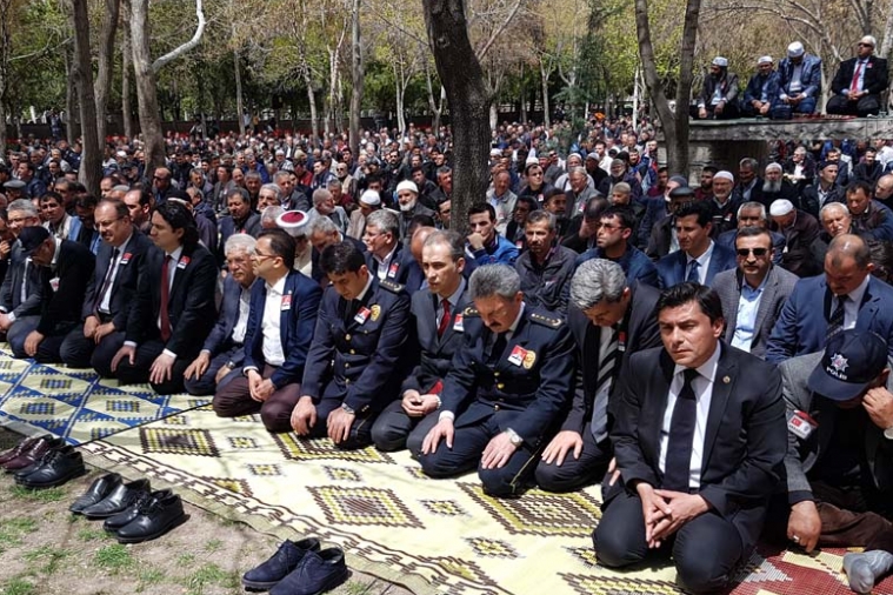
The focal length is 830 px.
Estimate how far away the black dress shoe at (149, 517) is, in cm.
427.7
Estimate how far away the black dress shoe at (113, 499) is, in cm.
446.9
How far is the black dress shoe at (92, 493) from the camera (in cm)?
457.4
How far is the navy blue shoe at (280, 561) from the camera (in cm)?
377.7
